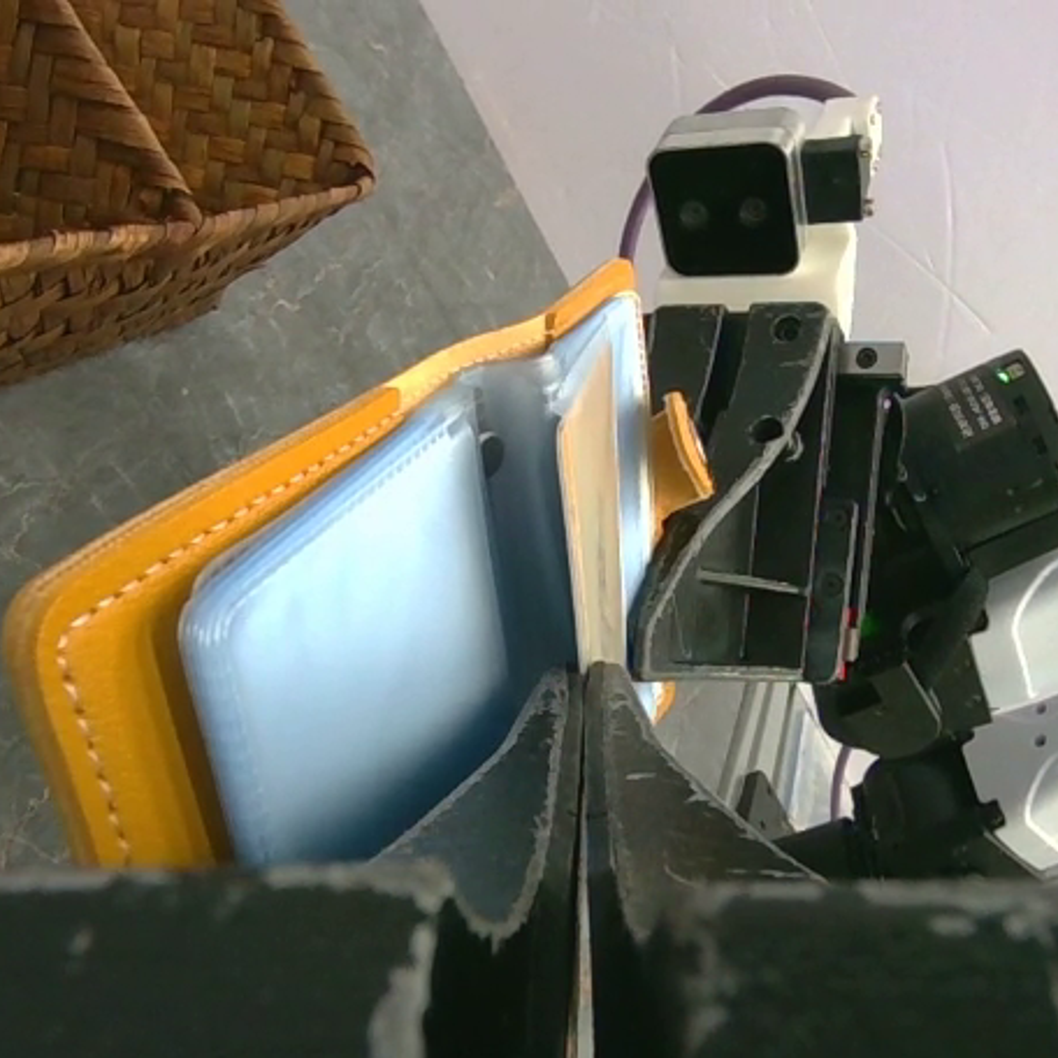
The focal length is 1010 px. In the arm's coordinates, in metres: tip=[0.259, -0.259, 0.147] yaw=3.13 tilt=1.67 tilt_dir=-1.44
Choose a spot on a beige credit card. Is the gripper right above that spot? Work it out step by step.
Beige credit card: at (585, 430)
Spot straight below the gripper: (12, 955)
Offset right in the picture ≈ -0.024 m (measured parallel to the ground, though from here the point appears right of the landing spot)
Offset up in the picture ≈ 0.023 m
Picture right, in the arm's axes = (cos(yaw), sin(yaw)) = (cos(3.13), sin(3.13)) = (-1.000, 0.012)
Picture up, in the arm's axes = (-sin(yaw), cos(yaw)) = (-0.012, -1.000)
Move = offset right · picture right + offset up · picture up = -0.024 · (-1.000, 0.012) + 0.023 · (-0.012, -1.000) = (0.024, -0.023) m
Target = tip + move = (0.259, -0.259) + (0.024, -0.023) = (0.283, -0.282) m
Distance to move = √(0.024² + (-0.023)²) = 0.033 m
Lined up (within 0.02 m)? 0.033 ≥ 0.02, so no
